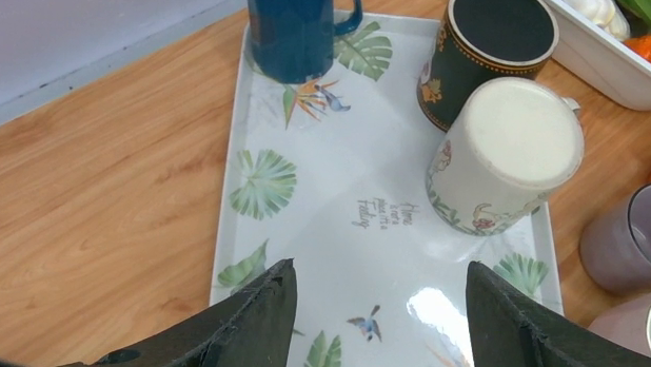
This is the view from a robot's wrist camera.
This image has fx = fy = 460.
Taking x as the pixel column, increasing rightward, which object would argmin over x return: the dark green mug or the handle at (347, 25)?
The handle
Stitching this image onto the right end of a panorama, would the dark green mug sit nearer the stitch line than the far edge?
No
